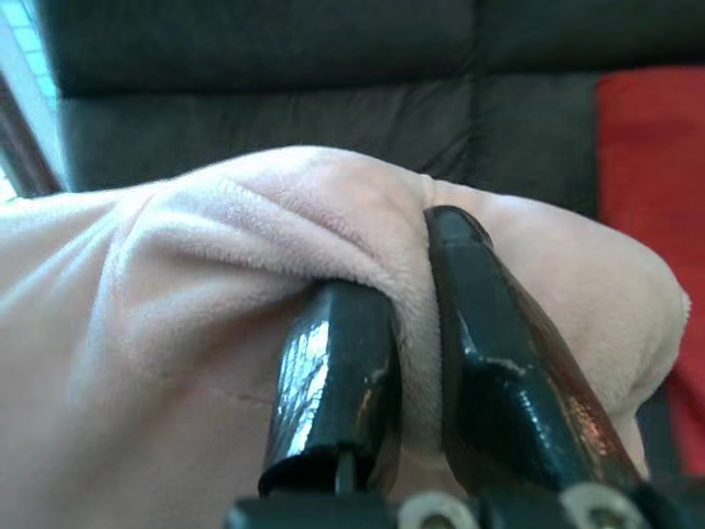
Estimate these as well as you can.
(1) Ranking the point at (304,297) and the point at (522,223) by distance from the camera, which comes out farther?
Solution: The point at (522,223)
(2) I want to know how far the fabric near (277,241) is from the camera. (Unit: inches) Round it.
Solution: 3 inches
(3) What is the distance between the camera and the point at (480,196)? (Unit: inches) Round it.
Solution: 4 inches
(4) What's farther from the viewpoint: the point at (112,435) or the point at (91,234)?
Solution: The point at (91,234)
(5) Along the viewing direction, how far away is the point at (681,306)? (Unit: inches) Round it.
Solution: 3 inches
